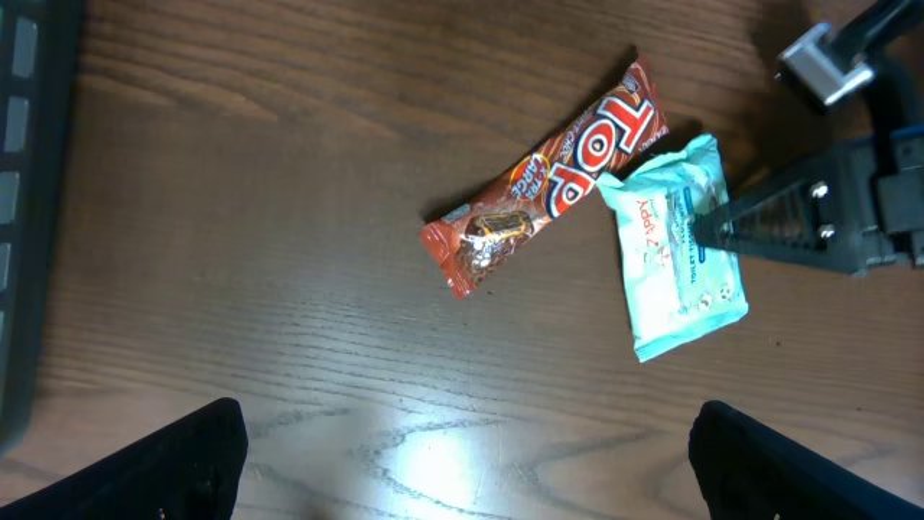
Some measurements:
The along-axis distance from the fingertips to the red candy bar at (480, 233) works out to 190 mm.
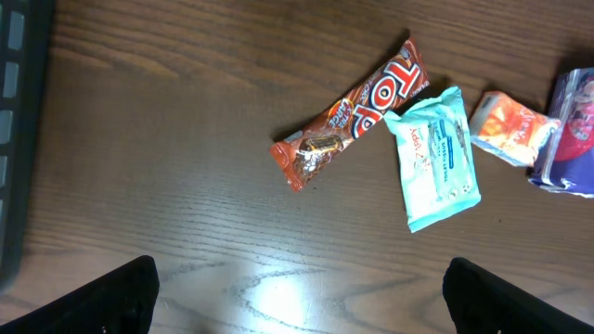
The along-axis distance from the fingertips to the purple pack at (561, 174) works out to 179 mm.
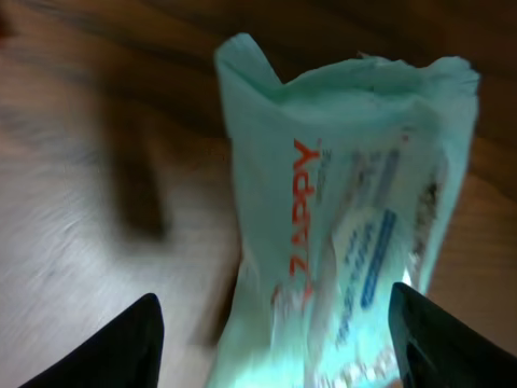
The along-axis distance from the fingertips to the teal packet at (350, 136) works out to 30 mm.
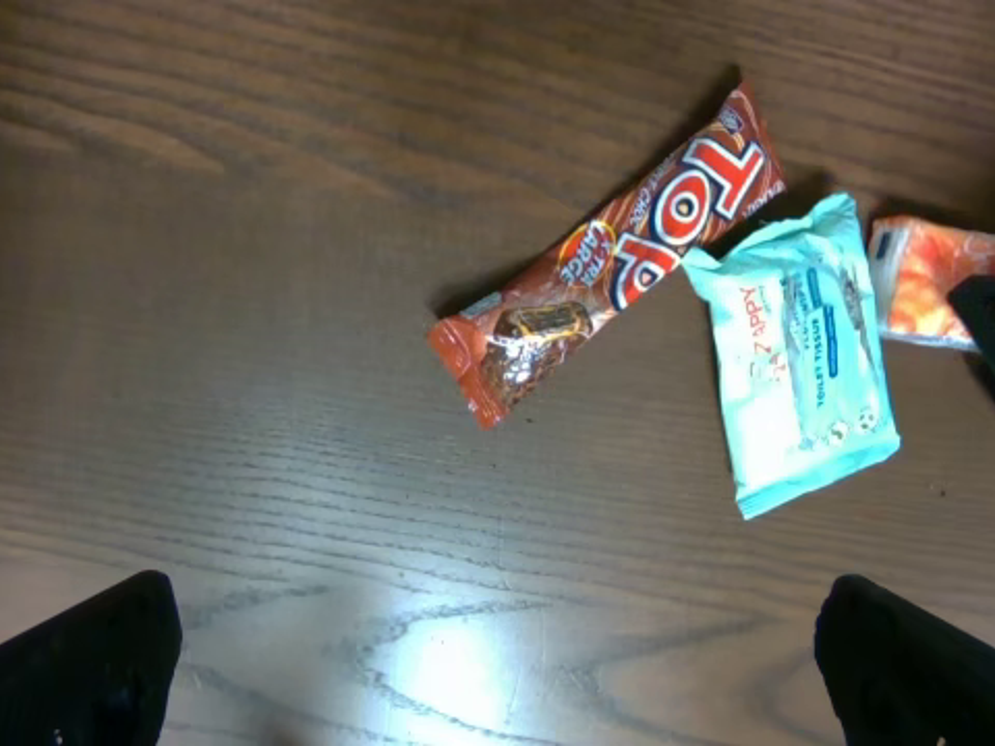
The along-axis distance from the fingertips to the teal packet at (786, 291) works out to 196 mm.
